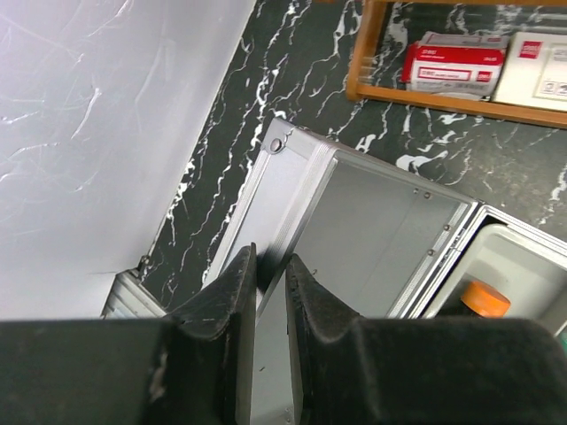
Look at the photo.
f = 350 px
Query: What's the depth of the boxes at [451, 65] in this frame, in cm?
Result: approximately 29.3 centimetres
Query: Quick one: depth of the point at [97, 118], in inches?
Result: approximately 14.7 inches
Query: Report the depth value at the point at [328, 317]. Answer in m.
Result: approximately 0.078 metres
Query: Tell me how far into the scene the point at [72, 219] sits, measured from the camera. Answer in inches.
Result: approximately 16.7 inches
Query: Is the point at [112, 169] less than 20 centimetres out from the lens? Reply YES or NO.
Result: NO
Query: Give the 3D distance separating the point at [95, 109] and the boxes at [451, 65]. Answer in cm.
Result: approximately 35.0 centimetres
